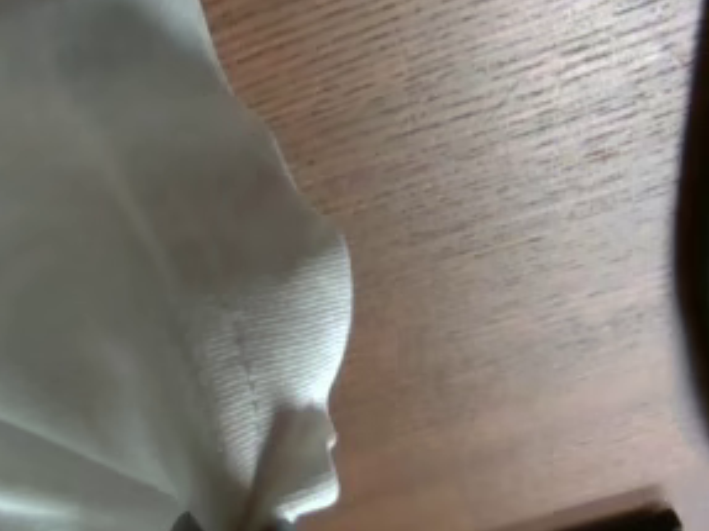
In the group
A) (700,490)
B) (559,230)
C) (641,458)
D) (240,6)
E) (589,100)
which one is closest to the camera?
(240,6)

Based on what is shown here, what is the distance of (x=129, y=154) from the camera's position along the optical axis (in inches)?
5.80

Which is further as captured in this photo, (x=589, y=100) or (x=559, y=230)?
(x=559, y=230)

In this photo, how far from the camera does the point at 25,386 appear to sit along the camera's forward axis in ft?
0.628

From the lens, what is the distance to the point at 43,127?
144mm

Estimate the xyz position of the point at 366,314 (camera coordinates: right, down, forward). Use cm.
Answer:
(0.2, 1.2, 20.5)

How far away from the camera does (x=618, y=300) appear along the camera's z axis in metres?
0.221

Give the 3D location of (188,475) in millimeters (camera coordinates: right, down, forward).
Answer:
(-25, 31, 116)

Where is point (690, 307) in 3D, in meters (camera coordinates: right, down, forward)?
(0.088, 0.011, 0.230)

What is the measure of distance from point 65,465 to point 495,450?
0.133 metres

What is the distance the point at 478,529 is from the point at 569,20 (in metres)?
0.197

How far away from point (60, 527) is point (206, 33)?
0.139 m

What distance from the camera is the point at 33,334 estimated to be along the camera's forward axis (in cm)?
17.9

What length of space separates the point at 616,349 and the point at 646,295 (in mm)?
21

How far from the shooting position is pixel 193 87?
144 millimetres

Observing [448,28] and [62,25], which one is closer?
[62,25]

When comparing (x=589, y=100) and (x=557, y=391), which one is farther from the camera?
(x=557, y=391)

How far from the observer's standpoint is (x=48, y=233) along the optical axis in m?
0.158

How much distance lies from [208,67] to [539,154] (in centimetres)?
7.6

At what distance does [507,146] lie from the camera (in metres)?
0.177

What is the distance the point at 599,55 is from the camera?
166 mm

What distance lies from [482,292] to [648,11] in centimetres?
7.6

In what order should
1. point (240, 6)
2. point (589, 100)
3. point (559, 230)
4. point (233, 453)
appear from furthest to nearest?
point (559, 230) > point (589, 100) > point (240, 6) > point (233, 453)
